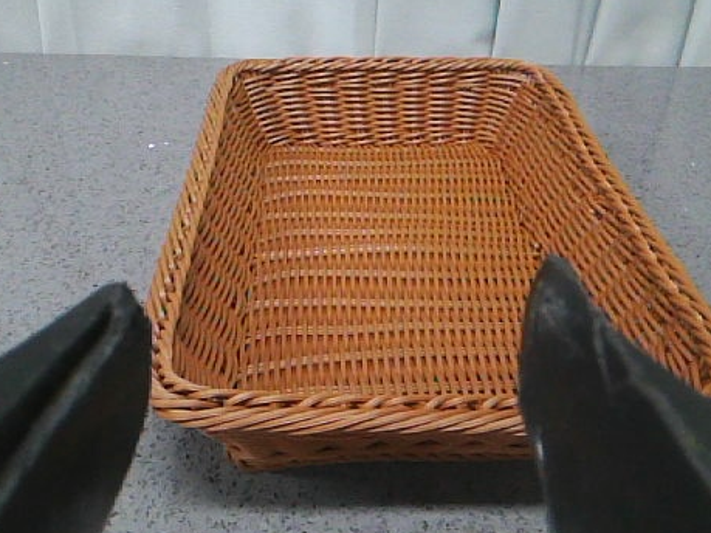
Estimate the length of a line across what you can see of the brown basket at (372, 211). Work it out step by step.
Physical span ≈ 24.4 cm
Edges: (158, 268), (667, 247)
Span in the image = √((667 - 158)² + (268 - 247)²) = 509 px
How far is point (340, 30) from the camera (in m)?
0.726
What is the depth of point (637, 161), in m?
0.588
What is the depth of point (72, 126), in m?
0.602
